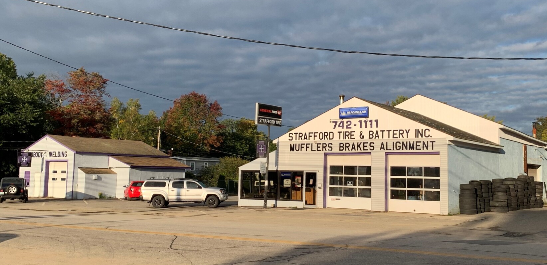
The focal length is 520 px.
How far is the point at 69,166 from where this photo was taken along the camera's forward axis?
148ft

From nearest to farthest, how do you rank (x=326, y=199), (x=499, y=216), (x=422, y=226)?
1. (x=422, y=226)
2. (x=499, y=216)
3. (x=326, y=199)

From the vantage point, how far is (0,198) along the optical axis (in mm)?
36860

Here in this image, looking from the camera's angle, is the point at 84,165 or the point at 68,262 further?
the point at 84,165

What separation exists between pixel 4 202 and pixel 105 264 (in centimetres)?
3155

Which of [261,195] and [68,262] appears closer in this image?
[68,262]

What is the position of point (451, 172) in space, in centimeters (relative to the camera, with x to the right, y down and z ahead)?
(930, 211, 2761)

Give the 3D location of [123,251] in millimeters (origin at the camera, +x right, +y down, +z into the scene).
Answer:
(-3685, 2933, 12790)

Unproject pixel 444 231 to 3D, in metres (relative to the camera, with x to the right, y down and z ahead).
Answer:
(6.12, 3.55, 18.89)

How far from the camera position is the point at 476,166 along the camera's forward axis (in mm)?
30392

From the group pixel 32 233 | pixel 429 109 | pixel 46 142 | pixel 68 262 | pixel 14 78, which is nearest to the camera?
pixel 68 262

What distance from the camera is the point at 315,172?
106 feet

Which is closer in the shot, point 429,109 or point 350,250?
point 350,250

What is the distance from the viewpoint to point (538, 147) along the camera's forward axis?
135 ft

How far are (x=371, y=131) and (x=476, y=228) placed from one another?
10.9 meters

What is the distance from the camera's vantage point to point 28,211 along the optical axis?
2793cm

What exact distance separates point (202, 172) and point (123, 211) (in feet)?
126

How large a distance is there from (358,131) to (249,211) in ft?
26.5

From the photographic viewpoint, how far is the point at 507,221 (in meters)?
23.1

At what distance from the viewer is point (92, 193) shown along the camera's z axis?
44.8m

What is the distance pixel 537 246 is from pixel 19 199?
123 feet

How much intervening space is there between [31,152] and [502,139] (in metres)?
39.8

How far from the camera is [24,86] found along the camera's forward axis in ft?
201
